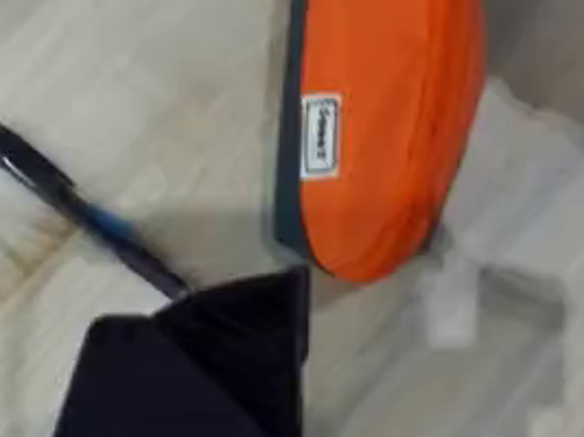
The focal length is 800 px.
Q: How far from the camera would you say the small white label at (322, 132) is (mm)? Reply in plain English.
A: From where the picture was taken, the small white label at (322, 132) is about 342 millimetres away.
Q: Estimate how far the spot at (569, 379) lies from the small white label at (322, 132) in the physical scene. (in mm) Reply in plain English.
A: The actual distance between the small white label at (322, 132) and the spot at (569, 379) is close to 179 millimetres.
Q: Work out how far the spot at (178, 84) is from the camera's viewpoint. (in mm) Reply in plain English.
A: The estimated depth of the spot at (178, 84) from the camera is 388 millimetres.
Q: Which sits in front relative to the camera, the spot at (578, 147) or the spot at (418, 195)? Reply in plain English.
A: Weighing the spot at (578, 147) against the spot at (418, 195) for camera distance, the nearer is the spot at (418, 195).
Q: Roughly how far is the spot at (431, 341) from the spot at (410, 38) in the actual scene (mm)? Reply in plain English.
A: The estimated distance from the spot at (410, 38) to the spot at (431, 341) is 156 millimetres.
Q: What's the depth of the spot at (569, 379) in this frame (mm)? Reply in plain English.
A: The camera's distance to the spot at (569, 379) comes out to 393 millimetres.
